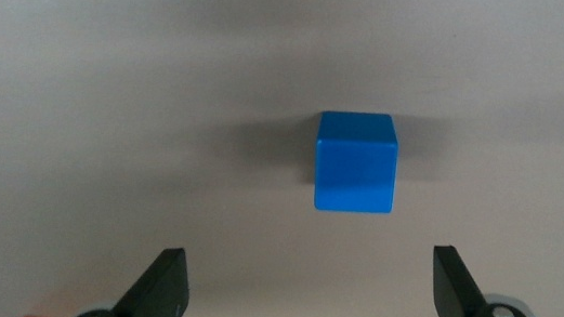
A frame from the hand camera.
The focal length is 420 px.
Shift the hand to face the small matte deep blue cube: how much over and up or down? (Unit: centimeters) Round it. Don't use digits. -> Right by two centimetres, up by two centimetres.
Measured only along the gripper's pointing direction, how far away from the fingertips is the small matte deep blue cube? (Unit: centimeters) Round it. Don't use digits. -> Nine centimetres.
